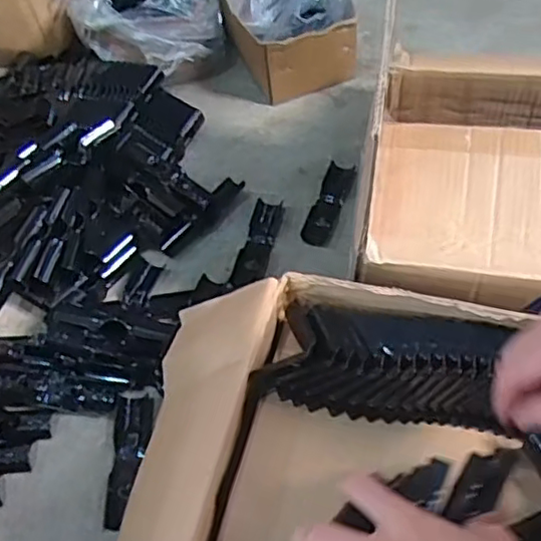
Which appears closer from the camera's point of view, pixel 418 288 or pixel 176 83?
pixel 418 288

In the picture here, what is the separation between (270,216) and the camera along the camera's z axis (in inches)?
31.44

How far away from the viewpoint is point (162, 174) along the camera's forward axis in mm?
795

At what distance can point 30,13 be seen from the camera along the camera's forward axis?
0.932 metres

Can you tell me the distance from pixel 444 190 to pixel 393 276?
90mm

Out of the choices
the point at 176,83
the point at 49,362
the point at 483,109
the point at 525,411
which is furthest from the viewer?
the point at 176,83

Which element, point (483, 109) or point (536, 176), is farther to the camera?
point (483, 109)

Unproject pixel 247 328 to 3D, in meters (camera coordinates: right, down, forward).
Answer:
(-0.020, 0.050, 0.559)

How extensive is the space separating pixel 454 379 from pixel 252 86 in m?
0.565

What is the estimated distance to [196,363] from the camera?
0.574 m

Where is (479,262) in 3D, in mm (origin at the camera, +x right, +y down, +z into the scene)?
(181, -7, 559)

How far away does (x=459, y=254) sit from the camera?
56.2cm

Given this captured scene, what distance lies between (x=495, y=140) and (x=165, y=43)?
502 mm

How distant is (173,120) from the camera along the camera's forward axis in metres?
0.862

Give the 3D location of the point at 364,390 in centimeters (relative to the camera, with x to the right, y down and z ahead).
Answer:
(7.9, 10.1, 54.0)

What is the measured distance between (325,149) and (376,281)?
1.032 ft

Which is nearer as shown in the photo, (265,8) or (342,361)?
(342,361)

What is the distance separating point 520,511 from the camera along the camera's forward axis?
19.31 inches

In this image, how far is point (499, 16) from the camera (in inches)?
38.43

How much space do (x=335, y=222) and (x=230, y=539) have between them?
15.82 inches

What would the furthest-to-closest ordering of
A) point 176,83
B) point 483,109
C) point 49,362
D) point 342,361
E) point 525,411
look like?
point 176,83
point 483,109
point 49,362
point 342,361
point 525,411

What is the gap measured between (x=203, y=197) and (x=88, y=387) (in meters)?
0.267

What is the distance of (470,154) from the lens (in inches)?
22.77
